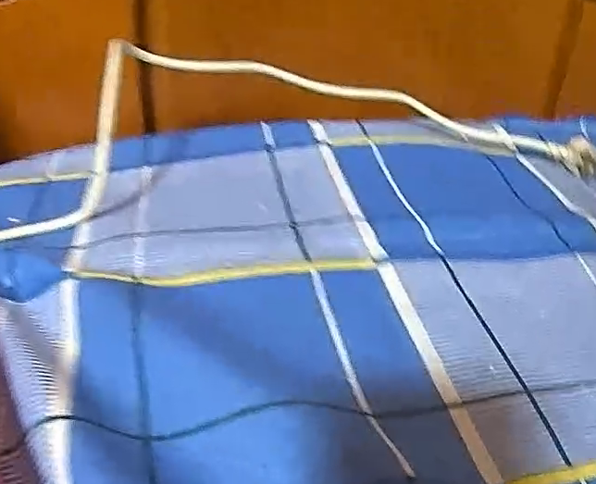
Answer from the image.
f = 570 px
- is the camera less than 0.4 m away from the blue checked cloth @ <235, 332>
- yes
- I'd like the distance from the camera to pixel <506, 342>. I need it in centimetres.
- 26.7 cm
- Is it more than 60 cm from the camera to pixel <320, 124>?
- no
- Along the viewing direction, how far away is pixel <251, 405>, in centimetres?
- 22.8 cm
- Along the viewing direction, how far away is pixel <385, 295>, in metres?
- 0.296 m
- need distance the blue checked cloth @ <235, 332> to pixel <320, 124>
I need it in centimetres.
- 25.3 cm
